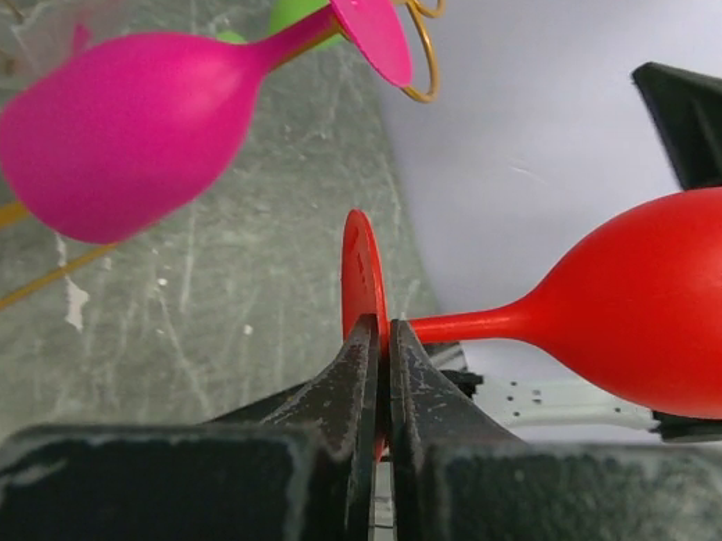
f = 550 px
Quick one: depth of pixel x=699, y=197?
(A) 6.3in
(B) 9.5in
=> A
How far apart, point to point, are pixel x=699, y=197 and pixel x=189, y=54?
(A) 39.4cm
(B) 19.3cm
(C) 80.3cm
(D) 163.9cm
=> B
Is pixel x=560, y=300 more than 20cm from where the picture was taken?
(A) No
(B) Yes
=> A
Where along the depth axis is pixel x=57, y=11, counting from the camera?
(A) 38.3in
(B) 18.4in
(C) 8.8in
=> C
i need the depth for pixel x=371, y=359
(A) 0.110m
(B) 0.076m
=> A
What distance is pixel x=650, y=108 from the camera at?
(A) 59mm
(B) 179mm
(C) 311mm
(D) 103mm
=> C
